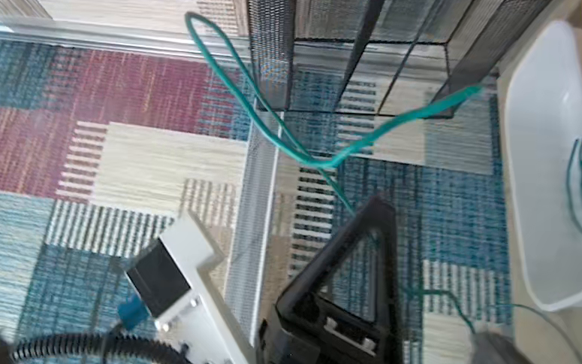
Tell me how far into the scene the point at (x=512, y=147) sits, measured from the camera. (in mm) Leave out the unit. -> 615
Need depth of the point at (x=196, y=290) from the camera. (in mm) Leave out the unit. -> 272
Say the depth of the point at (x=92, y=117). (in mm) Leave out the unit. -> 895
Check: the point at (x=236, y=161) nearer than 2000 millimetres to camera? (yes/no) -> yes
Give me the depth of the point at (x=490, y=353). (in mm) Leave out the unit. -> 99
